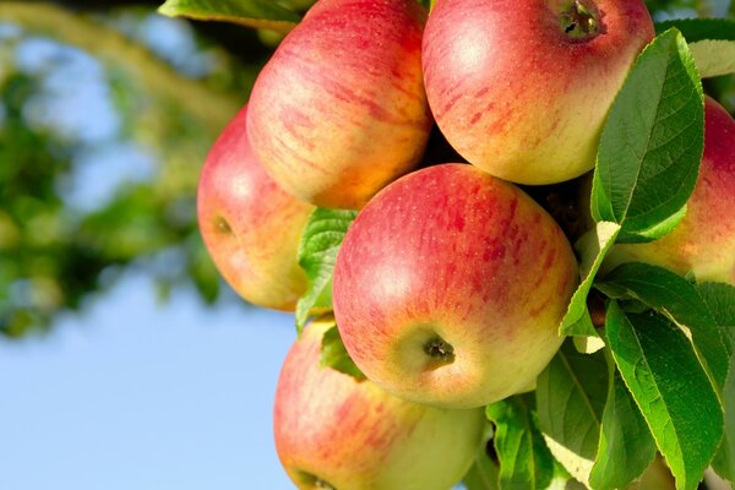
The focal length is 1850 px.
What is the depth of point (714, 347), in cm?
54.0
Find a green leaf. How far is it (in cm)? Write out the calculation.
Position in the image: (652, 142)
Endpoints: (627, 240), (676, 32)
Span in the image = √((676 - 627)² + (240 - 32)²) = 214 px
True span ≈ 6.3 cm
Depth = focal length · true span / span in the image = 1850 · 6.3 / 214 = 54.5 cm
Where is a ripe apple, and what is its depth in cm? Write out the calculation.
Position in the image: (453, 287)
Endpoints: (402, 397), (502, 181)
Span in the image = √((502 - 402)² + (397 - 181)²) = 238 px
True span ≈ 7.0 cm
Depth = focal length · true span / span in the image = 1850 · 7.0 / 238 = 54.4 cm
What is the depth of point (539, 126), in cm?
53.0
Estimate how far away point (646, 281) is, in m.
0.55
